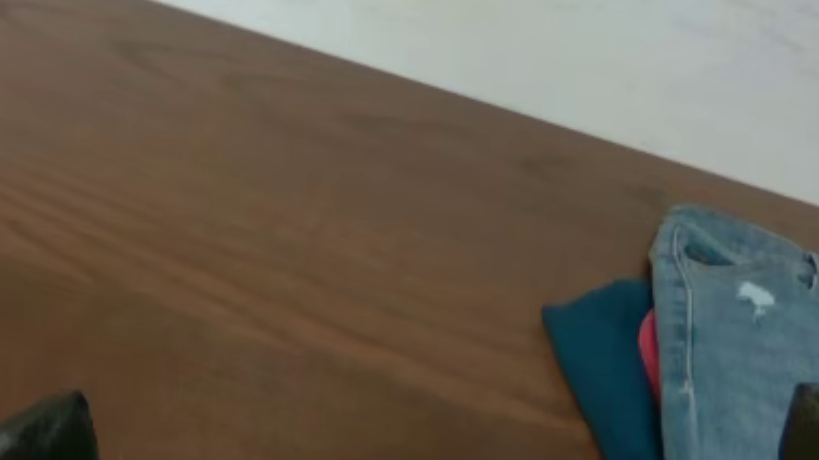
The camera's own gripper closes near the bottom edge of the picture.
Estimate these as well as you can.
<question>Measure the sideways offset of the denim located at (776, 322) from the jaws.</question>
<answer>Best guess: 18.0 centimetres right.</answer>
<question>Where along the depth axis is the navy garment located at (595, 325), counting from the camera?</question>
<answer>Approximately 36.6 centimetres.</answer>
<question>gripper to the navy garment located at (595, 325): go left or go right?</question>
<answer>Confirmed: right.</answer>
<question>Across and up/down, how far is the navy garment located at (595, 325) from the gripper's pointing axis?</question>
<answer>The gripper should go 8.3 centimetres right and 14.4 centimetres down.</answer>
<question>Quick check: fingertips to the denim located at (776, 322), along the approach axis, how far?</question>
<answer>23.5 centimetres from the fingertips.</answer>
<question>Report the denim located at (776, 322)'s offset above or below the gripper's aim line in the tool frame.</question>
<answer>In the gripper frame, the vertical correction needed to align with the denim located at (776, 322) is 14.4 centimetres down.</answer>
